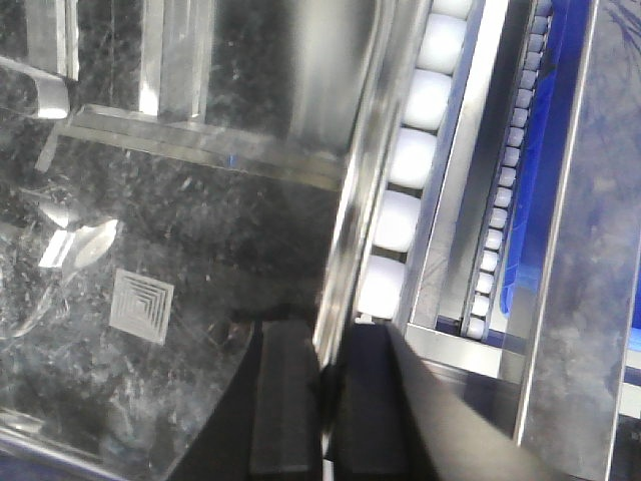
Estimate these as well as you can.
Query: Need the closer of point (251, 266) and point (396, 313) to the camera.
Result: point (251, 266)
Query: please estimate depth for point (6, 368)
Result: approximately 0.184 m
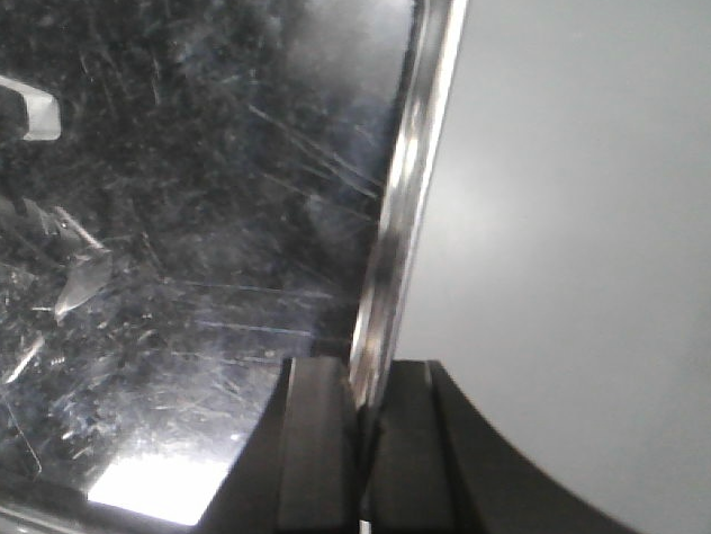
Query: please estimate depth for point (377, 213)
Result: approximately 0.159 m
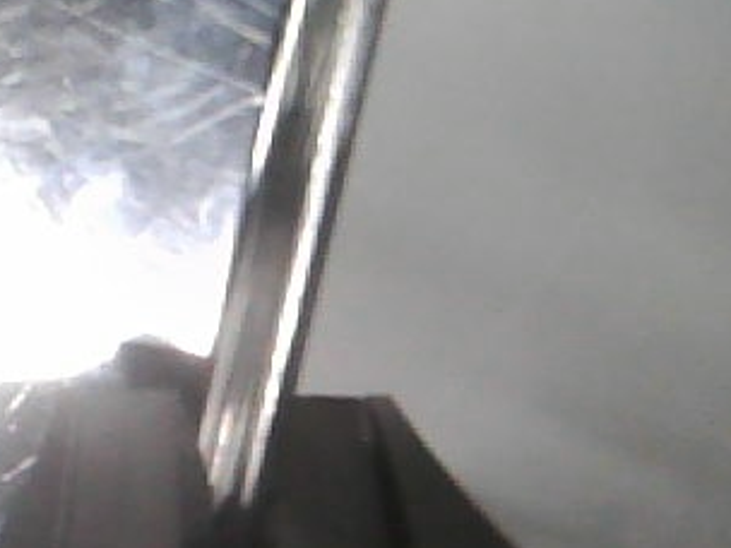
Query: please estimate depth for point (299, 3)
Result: approximately 0.125 m
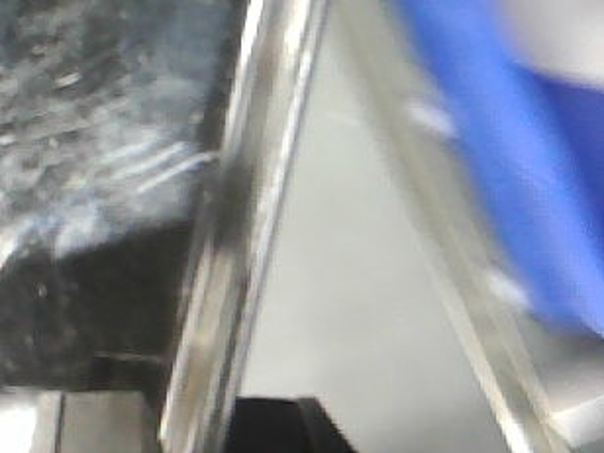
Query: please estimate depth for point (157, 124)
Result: approximately 0.135 m
